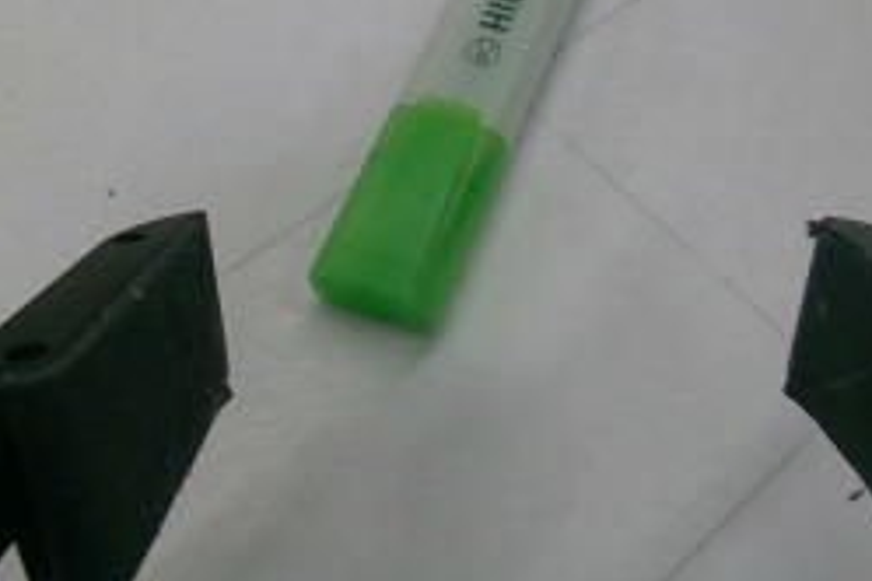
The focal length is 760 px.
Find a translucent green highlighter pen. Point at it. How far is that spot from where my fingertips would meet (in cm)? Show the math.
Where the fingertips would meet: at (492, 299), depth ≈ 10.8 cm
Translucent green highlighter pen: at (393, 253), depth ≈ 13.2 cm
Forward = object depth - fingertip depth = 13.2 - 10.8 = 2.4 cm
Right of the fingertips ≈ -1.6 cm
Down from the fingertips ≈ -0.9 cm
Distance = √(forward² + right² + down²) = √(2.4² + (-1.6)² + (-0.9)²) = 3.0 cm
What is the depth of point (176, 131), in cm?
15.9
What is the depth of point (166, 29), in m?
0.170
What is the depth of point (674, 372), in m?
0.136
